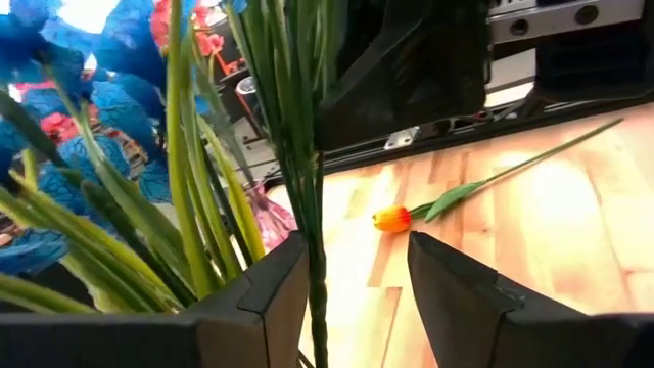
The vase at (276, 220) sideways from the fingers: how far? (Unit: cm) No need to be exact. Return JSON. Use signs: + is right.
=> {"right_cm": -9}
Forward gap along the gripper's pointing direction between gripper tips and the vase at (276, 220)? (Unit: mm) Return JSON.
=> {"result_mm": 328}
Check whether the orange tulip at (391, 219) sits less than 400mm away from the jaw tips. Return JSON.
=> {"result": true}
